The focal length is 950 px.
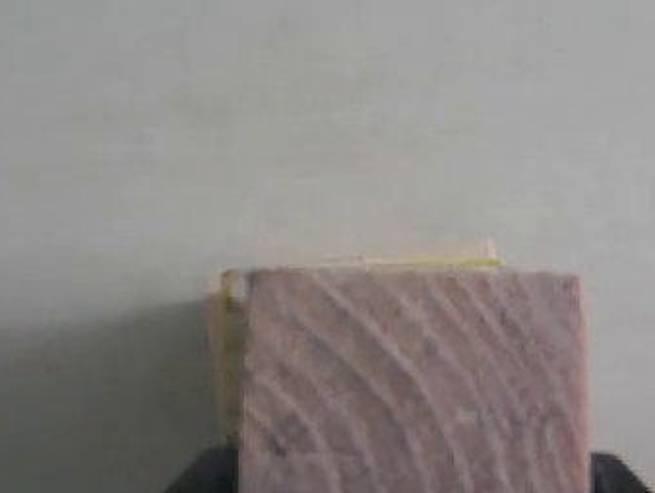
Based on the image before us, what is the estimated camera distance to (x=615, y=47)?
0.35m

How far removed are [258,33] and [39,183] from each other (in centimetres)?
9.1

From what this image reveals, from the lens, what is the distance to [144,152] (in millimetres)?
336

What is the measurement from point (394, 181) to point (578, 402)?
24.3 cm

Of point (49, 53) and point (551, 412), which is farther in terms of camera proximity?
point (49, 53)

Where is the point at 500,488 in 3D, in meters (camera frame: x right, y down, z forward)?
(0.019, 0.026, 0.101)

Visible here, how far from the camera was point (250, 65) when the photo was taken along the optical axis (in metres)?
0.34

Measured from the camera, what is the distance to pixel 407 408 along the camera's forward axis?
100 mm

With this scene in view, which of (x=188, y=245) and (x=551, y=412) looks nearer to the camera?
(x=551, y=412)

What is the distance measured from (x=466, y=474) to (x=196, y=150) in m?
0.25

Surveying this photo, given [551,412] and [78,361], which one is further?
[78,361]

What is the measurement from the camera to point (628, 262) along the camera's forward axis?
0.34 m

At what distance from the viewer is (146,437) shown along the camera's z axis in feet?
1.07

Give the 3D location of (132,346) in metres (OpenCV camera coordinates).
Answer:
(-0.065, 0.034, 0.329)

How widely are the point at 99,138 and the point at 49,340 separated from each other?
70 millimetres

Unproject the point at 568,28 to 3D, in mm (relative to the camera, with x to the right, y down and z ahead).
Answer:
(89, -81, 349)

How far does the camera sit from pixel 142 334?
12.99 inches

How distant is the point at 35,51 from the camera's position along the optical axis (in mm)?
337

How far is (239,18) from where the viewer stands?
342mm

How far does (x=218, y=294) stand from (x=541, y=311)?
0.24 metres

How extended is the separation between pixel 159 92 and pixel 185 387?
102 mm
